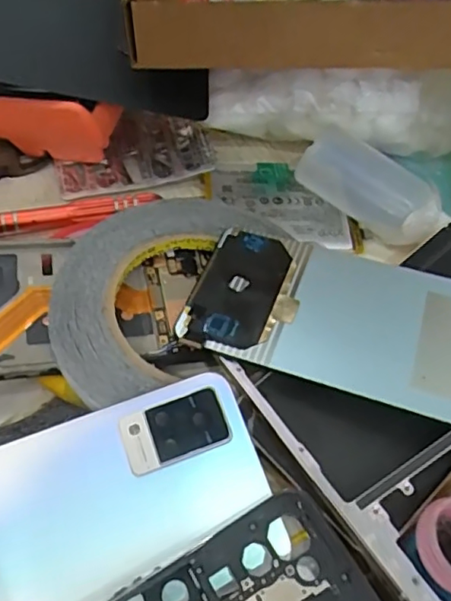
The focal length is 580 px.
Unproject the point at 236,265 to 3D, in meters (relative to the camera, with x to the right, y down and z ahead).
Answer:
(0.005, -0.016, 0.259)

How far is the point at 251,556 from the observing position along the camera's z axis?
0.189 m

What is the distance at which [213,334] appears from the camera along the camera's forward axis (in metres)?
0.235

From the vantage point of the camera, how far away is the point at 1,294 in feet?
0.830

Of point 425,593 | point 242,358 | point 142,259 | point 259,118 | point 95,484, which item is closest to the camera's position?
point 425,593

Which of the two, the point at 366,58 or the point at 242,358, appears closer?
the point at 242,358

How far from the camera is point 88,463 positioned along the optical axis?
0.681 feet

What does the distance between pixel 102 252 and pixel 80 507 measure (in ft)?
0.359

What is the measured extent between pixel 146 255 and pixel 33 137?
106mm

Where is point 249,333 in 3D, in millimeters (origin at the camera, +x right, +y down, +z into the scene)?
(9, 13, 234)

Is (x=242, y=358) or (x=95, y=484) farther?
(x=242, y=358)

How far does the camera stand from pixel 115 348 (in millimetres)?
233

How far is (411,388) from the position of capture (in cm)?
21.9

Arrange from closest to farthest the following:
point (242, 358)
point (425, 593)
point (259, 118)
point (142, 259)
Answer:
point (425, 593), point (242, 358), point (142, 259), point (259, 118)

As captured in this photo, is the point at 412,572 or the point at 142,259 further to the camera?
the point at 142,259

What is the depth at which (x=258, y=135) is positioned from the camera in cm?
34.6

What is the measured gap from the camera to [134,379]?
0.739ft

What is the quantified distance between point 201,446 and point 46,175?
0.651ft

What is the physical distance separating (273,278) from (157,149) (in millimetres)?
129

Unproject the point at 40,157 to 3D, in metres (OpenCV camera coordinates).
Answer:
(-0.107, -0.082, 0.331)

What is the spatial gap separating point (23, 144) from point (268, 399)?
0.668 ft

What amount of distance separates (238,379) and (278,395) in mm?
17

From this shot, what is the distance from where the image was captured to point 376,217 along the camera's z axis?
12.35 inches
